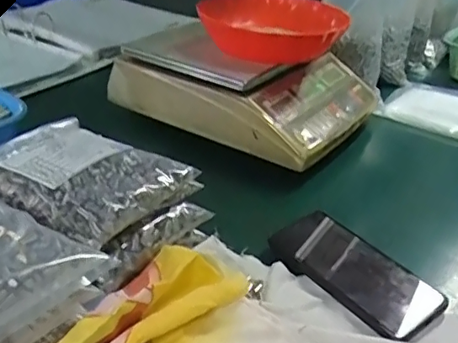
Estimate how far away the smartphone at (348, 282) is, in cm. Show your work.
Opposite edges: (282, 227), (425, 327)
Physical size parallel to the image plane ≈ 16.4 cm
Size in the image = √((425 − 282)² + (327 − 227)²) = 174 px
Focal length ≈ 530 px
Distance from the camera = focal length × physical size / size in the image = 530 × 16.4 / 174 = 50.0 cm
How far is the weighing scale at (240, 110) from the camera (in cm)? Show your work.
Opposite edges: (123, 46), (354, 130)
Physical size parallel to the image plane ≈ 37.0 cm
Size in the image = √((354 − 123)² + (130 − 46)²) = 246 px
Distance from the camera = focal length × physical size / size in the image = 530 × 37.0 / 246 = 79.7 cm
